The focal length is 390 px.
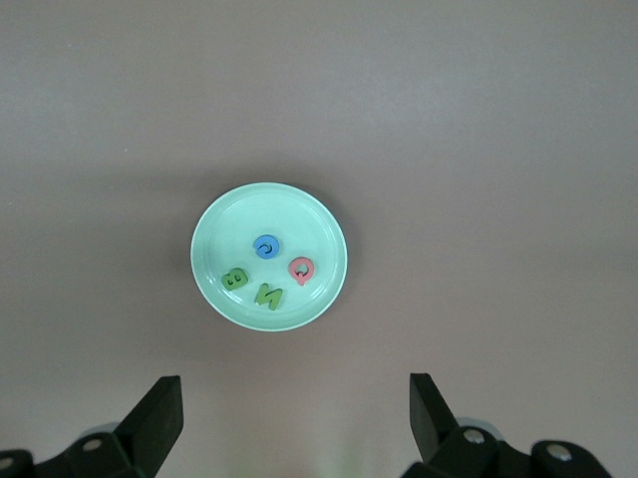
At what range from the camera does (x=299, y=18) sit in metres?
0.437

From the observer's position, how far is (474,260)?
0.514 metres

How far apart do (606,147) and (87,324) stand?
28.57 inches

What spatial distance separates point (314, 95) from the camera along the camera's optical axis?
459mm

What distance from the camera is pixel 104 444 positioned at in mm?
103

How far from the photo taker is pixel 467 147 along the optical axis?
1.559 feet

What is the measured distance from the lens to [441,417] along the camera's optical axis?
11.5 centimetres

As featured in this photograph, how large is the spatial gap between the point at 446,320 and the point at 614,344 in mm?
250

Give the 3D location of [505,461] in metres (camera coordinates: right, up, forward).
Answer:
(0.048, -0.057, 0.099)

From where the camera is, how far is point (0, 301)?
0.530 m

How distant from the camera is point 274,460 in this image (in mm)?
605

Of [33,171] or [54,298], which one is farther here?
[54,298]

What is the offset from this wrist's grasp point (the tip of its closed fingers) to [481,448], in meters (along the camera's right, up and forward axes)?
(0.052, 0.006, -0.065)

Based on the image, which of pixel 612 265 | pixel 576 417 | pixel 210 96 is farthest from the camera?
pixel 576 417

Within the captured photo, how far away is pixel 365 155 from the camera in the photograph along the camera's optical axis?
478 millimetres

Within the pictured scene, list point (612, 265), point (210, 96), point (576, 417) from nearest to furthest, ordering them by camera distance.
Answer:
point (210, 96), point (612, 265), point (576, 417)

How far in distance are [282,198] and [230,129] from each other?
105mm

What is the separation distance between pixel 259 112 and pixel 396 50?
0.576 ft

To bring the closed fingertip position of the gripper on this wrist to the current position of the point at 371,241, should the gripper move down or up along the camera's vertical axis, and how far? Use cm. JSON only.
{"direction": "up", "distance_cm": 5.9}

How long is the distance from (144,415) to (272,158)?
0.394m

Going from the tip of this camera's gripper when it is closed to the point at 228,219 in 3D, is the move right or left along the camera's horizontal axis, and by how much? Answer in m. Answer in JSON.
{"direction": "left", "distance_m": 0.108}

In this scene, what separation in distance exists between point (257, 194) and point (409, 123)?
0.206 m

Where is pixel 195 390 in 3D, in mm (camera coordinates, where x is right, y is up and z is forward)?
(-186, -223, 569)

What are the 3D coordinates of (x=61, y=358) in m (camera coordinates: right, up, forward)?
(-0.378, -0.172, 0.555)

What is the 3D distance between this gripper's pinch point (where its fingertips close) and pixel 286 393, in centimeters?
44.2

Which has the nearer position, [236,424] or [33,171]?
[33,171]

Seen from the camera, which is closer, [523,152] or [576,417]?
[523,152]
